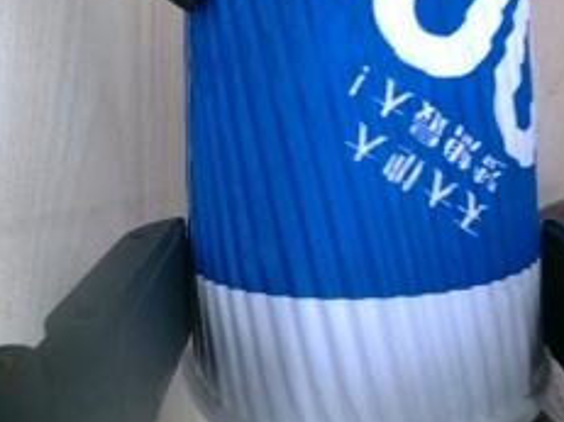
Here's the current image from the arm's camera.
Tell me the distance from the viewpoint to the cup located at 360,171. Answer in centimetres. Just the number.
6.2
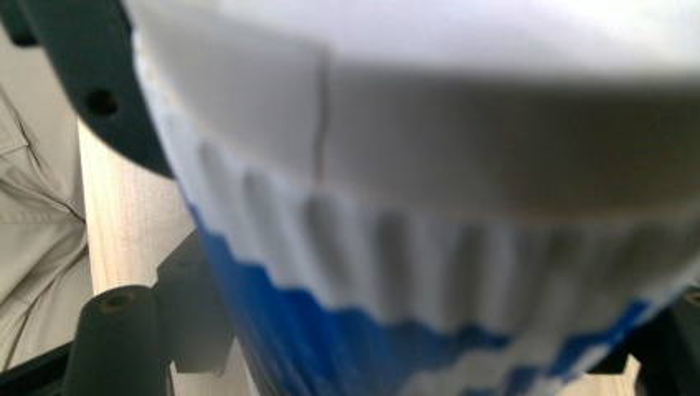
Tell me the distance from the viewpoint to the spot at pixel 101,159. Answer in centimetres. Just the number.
19.7
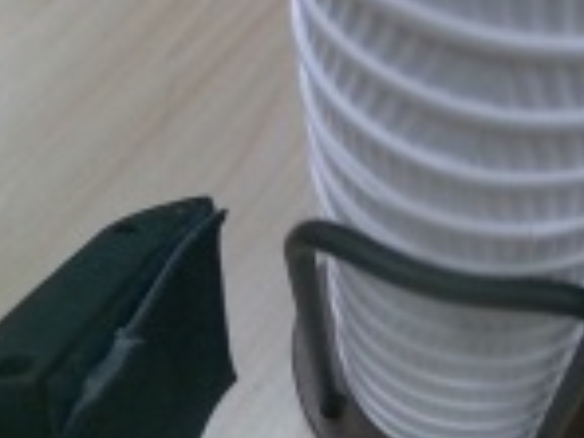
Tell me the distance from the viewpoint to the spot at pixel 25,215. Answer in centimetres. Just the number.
32.6
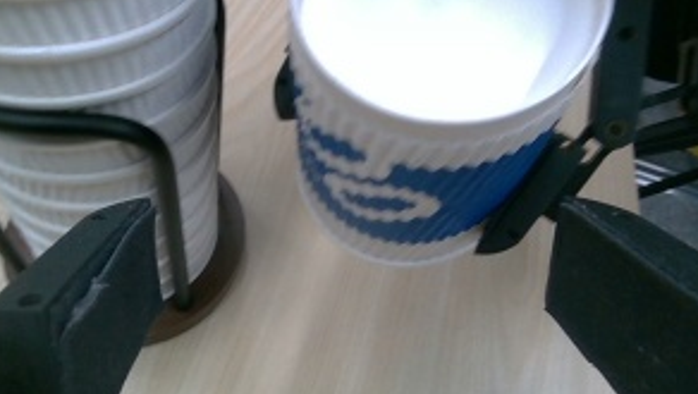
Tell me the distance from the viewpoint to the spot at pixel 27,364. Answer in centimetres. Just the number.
6.1
